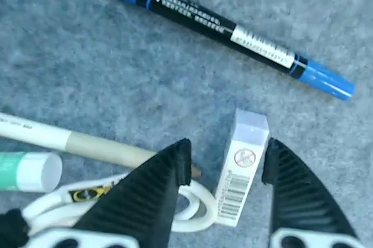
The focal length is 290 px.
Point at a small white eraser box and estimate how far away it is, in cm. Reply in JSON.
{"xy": [241, 174], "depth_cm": 13.8}
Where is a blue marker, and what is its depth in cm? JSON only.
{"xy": [194, 13], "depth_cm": 11.9}
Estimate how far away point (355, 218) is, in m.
0.17
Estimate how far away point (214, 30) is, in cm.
12.0
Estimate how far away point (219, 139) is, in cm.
15.0
